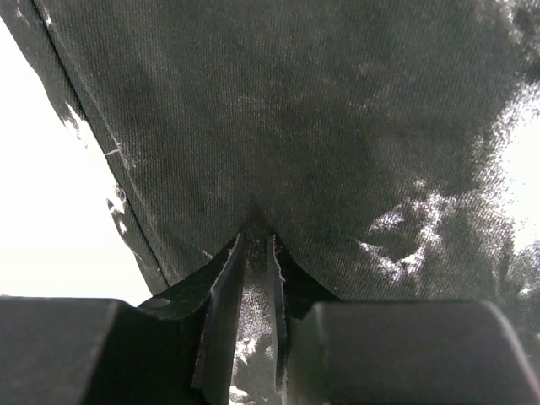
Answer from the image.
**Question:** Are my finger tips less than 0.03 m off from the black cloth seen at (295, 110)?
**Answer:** no

